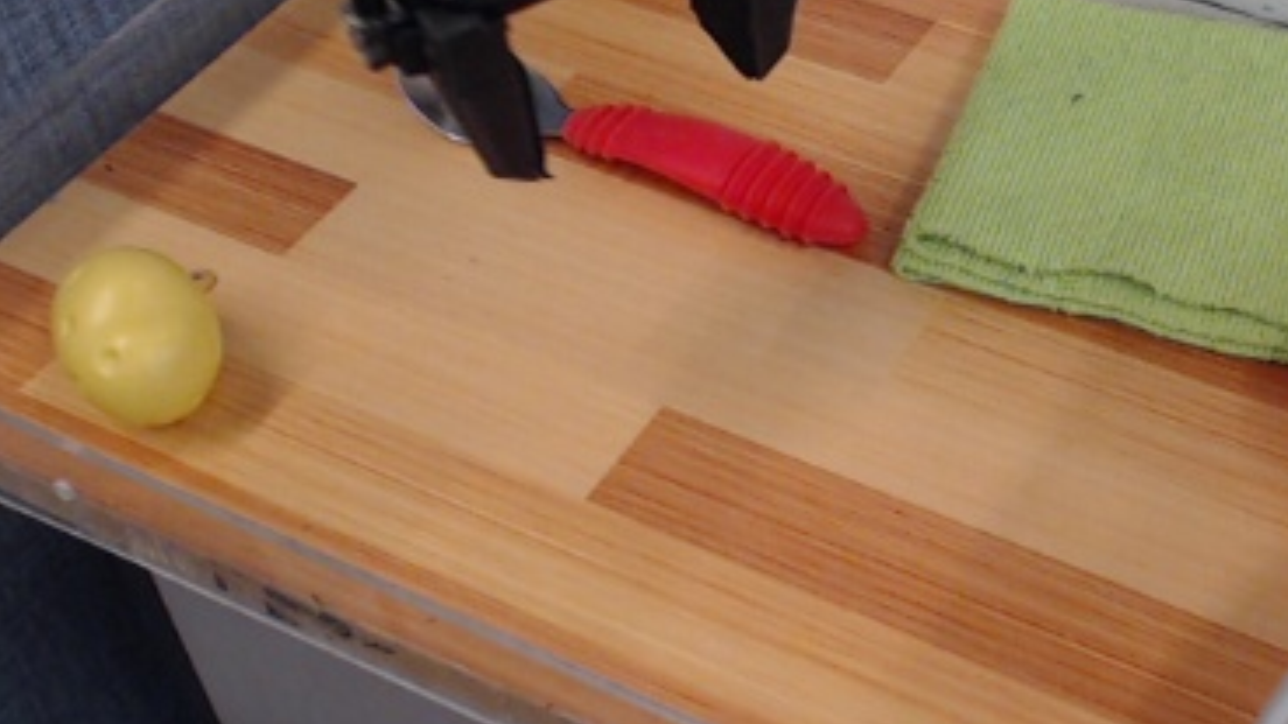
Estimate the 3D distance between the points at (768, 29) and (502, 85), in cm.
6.0
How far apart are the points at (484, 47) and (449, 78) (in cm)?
0.9
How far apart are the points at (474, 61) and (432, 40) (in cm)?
1.1
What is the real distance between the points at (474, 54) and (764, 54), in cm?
7.0
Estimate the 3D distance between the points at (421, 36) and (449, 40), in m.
0.005
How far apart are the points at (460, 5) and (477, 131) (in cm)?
3.0
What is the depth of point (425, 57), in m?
0.395
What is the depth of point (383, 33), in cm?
39.1
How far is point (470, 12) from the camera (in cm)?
38.8
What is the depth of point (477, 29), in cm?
39.0
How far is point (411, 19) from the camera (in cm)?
38.9
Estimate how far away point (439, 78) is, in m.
0.396
